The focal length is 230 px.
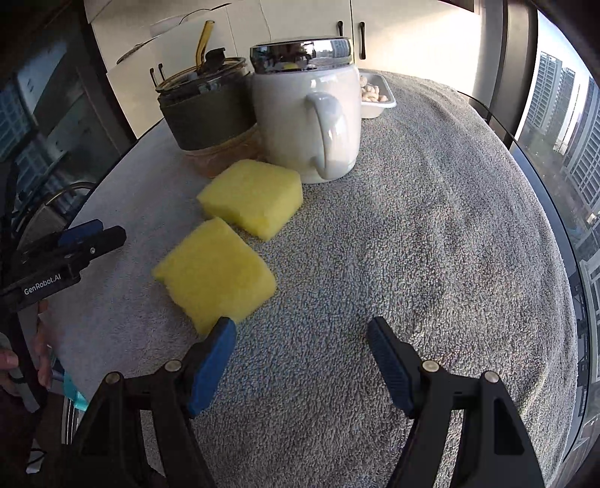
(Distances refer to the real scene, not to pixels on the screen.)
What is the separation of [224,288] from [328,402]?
82mm

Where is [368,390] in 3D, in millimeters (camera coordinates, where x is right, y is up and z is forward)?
(35, -68, 103)

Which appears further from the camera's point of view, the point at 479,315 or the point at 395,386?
the point at 479,315

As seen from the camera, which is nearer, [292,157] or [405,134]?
[292,157]

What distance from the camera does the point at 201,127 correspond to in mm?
153

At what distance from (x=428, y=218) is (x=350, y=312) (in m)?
0.096

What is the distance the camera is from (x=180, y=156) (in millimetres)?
255

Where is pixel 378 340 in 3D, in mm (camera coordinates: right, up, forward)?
(36, -36, 97)

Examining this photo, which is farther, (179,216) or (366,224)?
(179,216)

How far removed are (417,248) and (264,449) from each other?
0.157m

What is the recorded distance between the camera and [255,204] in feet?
0.478

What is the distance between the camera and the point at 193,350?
0.083m

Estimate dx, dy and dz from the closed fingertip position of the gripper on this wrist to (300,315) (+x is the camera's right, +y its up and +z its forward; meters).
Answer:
(-0.001, 0.005, 0.001)

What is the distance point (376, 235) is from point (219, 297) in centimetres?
10.9

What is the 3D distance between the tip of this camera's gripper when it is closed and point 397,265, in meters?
0.071

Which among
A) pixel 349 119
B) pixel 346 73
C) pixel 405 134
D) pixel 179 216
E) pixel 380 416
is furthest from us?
pixel 405 134

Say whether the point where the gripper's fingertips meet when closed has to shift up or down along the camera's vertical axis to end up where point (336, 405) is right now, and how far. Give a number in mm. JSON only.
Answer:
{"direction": "down", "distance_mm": 38}

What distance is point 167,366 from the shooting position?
0.072 meters

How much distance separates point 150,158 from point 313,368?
1.185ft

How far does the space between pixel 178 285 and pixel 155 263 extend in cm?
6.5

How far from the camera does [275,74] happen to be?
113 mm

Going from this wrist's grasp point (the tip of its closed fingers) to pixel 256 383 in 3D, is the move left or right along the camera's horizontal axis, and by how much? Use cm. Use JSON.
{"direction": "left", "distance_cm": 2.5}

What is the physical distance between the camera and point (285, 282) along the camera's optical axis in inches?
5.61

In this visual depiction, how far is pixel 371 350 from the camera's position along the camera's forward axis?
0.104 meters

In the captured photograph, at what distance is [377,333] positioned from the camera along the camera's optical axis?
0.325ft

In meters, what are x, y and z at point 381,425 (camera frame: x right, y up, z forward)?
(0.042, -0.086, 0.092)

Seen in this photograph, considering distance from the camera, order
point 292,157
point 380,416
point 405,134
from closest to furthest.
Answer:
point 380,416 → point 292,157 → point 405,134
